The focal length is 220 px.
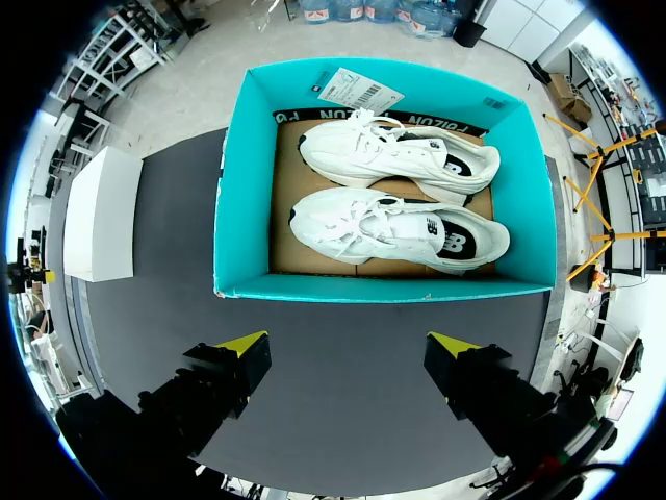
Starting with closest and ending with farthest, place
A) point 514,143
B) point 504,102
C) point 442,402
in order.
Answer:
point 504,102 → point 514,143 → point 442,402

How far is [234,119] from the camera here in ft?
0.607

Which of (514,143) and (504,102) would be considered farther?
(514,143)

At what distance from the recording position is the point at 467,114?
0.265 meters

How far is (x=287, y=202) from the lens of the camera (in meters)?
0.333

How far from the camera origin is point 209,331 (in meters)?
0.344

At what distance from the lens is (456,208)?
0.251m

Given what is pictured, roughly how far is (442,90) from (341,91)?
0.478 ft

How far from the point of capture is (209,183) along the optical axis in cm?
34.1

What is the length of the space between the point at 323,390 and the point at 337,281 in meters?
0.228

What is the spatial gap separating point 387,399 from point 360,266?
0.855 ft

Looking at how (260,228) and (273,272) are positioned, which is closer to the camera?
(260,228)

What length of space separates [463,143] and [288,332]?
0.404 metres

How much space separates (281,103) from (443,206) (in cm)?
28.8

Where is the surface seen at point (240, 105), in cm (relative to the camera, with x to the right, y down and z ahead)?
(-12.7, -17.9, 19.1)

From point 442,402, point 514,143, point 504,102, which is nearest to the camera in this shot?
point 504,102

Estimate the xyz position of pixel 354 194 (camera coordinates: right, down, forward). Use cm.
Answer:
(0.8, -7.9, 27.1)

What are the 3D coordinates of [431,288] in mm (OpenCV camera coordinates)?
(96, 36, 238)

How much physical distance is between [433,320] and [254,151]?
0.379m

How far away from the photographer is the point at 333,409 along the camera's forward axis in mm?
345

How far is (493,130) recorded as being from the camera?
283 mm

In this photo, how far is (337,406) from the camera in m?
0.344
